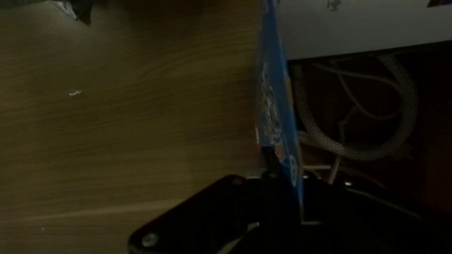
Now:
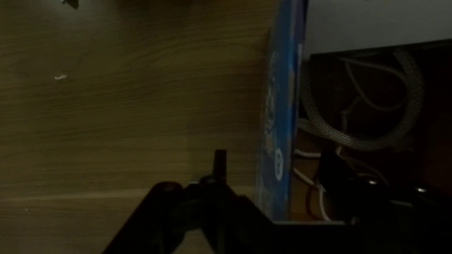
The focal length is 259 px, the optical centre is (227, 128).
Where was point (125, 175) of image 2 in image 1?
[141, 188]
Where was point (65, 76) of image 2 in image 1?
[79, 92]
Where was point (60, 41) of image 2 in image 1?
[73, 58]
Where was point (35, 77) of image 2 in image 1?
[49, 94]
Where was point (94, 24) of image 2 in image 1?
[107, 39]
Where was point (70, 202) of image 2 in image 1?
[86, 219]
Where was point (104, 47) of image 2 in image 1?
[117, 60]
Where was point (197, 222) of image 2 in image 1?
on the gripper
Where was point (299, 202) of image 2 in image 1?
hidden
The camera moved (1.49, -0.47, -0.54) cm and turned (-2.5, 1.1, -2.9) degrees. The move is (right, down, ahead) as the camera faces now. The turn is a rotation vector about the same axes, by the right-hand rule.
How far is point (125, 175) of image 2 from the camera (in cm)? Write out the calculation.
Same point in image 1: (141, 188)
Lens distortion: small
Without the rotation = (141, 188) rotated by (2.5, -1.1, 2.9) degrees = (134, 172)
Disparity in x = 134 - 125 = 9 px, too small to triangulate
Depth: about 37.3 cm
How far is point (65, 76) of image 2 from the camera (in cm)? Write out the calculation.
Same point in image 1: (79, 92)
Lens distortion: small
Without the rotation = (79, 92) rotated by (2.5, -1.1, 2.9) degrees = (73, 72)
Disparity in x = 73 - 65 = 8 px, too small to triangulate
Depth: about 34.8 cm
